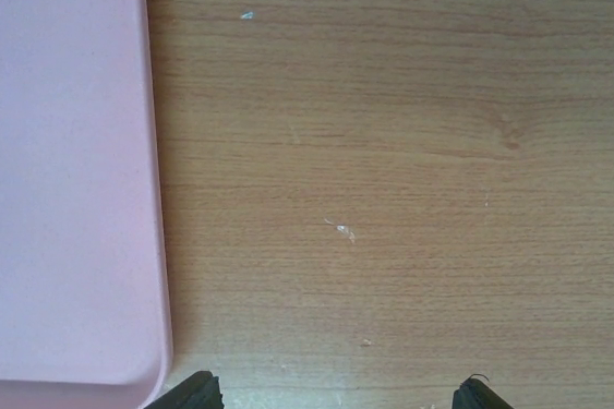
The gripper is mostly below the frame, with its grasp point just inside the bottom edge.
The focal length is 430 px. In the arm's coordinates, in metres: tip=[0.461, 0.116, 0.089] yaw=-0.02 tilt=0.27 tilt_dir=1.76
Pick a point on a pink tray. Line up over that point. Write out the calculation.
Pink tray: pixel (80, 336)
Where the gripper would land: (353, 299)
Error right in the image ≈ -0.115 m
Error up in the image ≈ -0.019 m
Image right, in the arm's axes = (cos(yaw), sin(yaw)) = (cos(-0.02), sin(-0.02)) = (1.000, -0.020)
Image up, in the arm's axes = (-sin(yaw), cos(yaw)) = (0.020, 1.000)
Move = error right × image right + error up × image up = -0.115 × (1.000, -0.020) + (-0.019) × (0.020, 1.000) = (-0.115, -0.017) m
Goal = tip + move = (0.461, 0.116) + (-0.115, -0.017) = (0.346, 0.099) m
Length of the move = √((-0.115)² + (-0.017)²) = 0.116 m
Lined up before moving (within 0.02 m)? 0.116 ≥ 0.02, so no
